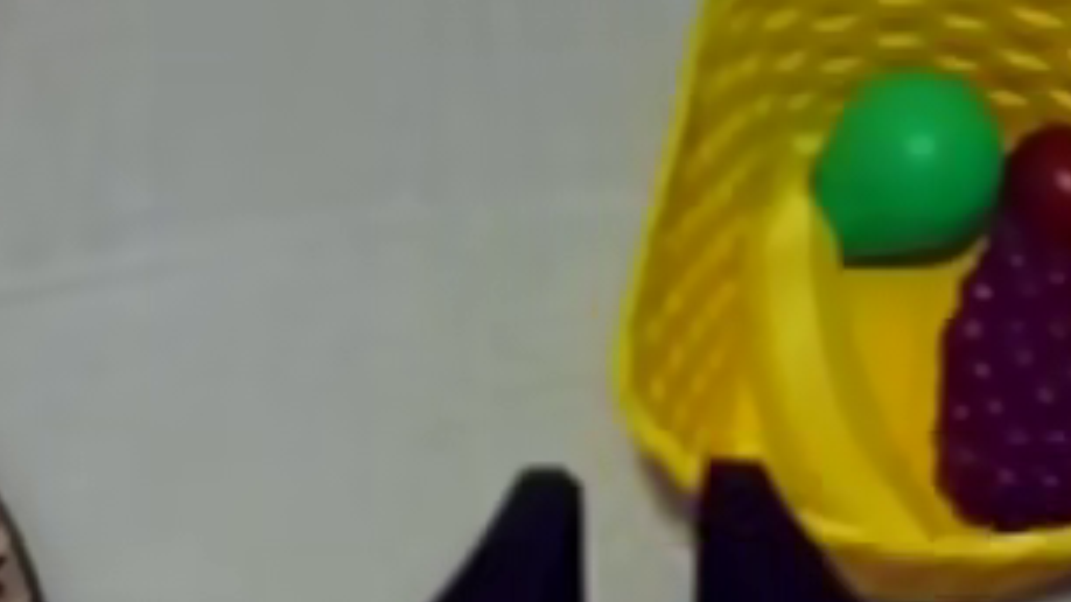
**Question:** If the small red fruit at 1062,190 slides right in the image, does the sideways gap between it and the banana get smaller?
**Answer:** no

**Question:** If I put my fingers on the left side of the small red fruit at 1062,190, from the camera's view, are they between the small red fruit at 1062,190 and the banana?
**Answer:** yes

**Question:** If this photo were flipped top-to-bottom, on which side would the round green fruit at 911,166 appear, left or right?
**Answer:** right

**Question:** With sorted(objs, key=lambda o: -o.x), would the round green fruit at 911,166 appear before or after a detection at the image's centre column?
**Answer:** before

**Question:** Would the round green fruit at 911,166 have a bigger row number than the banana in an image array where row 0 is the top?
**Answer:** no

